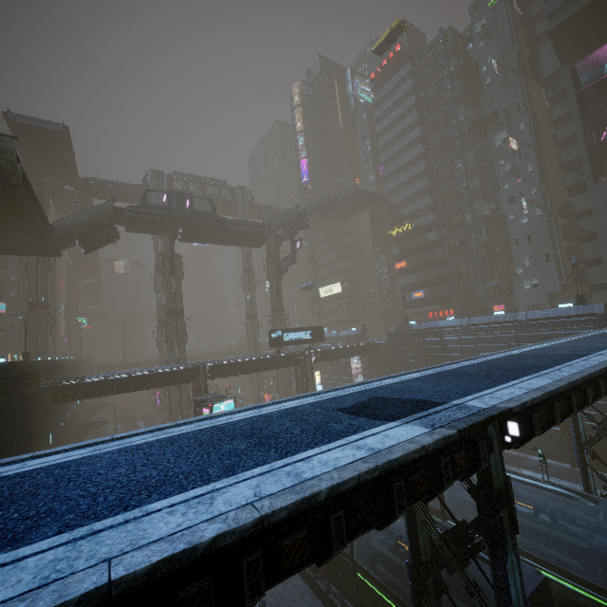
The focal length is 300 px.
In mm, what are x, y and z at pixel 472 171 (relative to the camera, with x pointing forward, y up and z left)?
(46406, 20230, -25886)

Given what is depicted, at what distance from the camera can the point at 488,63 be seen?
44.0 m

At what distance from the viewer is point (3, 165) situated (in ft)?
65.0

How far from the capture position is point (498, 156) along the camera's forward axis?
43.3 m

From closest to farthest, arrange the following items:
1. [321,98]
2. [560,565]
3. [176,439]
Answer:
[176,439]
[560,565]
[321,98]

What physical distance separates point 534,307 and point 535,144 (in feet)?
70.0

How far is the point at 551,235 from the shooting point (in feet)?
127

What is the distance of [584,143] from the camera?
34.3 metres

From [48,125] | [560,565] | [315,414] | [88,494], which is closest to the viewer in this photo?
[88,494]

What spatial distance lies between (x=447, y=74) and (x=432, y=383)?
2250 inches

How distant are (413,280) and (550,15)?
35.0m

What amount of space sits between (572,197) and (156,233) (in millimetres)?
53040

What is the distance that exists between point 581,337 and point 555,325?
12.1 meters

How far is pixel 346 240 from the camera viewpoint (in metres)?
73.1

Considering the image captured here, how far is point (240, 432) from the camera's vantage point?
230 inches

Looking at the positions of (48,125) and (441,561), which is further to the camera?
(48,125)

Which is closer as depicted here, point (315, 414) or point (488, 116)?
point (315, 414)

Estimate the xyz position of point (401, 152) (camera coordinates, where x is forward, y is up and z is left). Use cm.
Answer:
(5422, 2702, -1754)

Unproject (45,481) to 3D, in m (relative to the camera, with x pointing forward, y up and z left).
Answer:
(4.38, -2.57, 3.73)

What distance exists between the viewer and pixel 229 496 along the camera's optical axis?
3.41 m

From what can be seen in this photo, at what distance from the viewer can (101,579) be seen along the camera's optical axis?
230cm

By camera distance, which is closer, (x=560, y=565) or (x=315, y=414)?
(x=315, y=414)

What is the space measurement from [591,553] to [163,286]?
5405 centimetres
